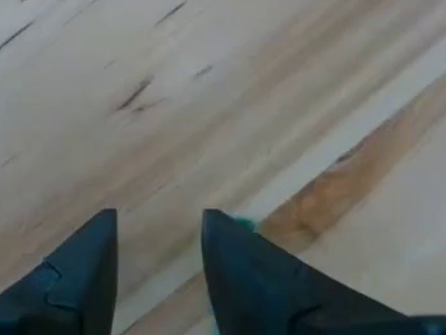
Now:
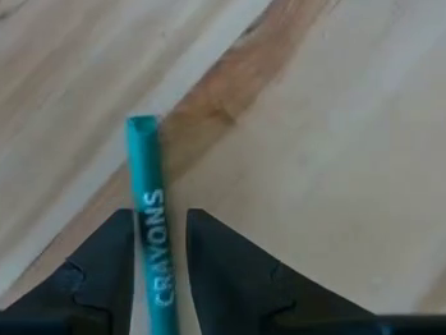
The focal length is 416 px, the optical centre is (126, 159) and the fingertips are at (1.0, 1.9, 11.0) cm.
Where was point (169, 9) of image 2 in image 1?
[279, 129]
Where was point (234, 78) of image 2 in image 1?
[323, 198]
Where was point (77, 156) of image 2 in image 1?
[175, 244]
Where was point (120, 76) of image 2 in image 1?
[227, 179]
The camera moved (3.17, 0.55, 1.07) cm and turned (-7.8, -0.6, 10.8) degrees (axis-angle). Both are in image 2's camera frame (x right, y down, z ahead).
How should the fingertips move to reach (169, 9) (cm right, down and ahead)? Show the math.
In image 1: (279, 129)
Lens distortion: small
Corrected for the turn = (279, 129) rotated by (7.8, 0.6, -10.8) degrees = (274, 42)
Shift in x = 274 - 169 = 105 px
Pixels from centre = 274 - 126 = 148 px
Depth = (focal length * move right - pixels from centre * move ahead) / shift = (416 * 3.17 - 148 * 1.07) / 105 = (1318.72 - 158.36) / 105 = 1160.36 / 105 = 11.1 cm
Right of the camera = (x - centre x) * depth / focal length = (169 - 126) * 11.1 / 416 = 1.1 cm
Down from the camera = (y - centre y) * depth / focal length = (9 - 159) * 11.1 / 416 = -4.0 cm
Offset = (right, down, depth) - fingertips = (1.1, -4.0, 11.1) - (1.0, 1.9, 11.0) = (0.1, -5.9, 0.1) cm
Between the fingers? no
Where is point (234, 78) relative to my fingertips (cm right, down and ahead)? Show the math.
In image 1: (323, 198)
Lens distortion: small
Corrected for the turn = (323, 198) rotated by (7.8, 0.6, -10.8) degrees = (327, 103)
Shift in x = 327 - 234 = 93 px
Pixels from centre = 327 - 126 = 201 px
Depth = (focal length * move right - pixels from centre * move ahead) / shift = (416 * 3.17 - 201 * 1.07) / 93 = (1318.72 - 215.07) / 93 = 1103.65 / 93 = 11.9 cm
Right of the camera = (x - centre x) * depth / focal length = (234 - 126) * 11.9 / 416 = 3.1 cm
Down from the camera = (y - centre y) * depth / focal length = (78 - 159) * 11.9 / 416 = -2.3 cm
Offset = (right, down, depth) - fingertips = (3.1, -2.3, 11.9) - (1.0, 1.9, 11.0) = (2.1, -4.2, 0.9) cm
Between the fingers? no
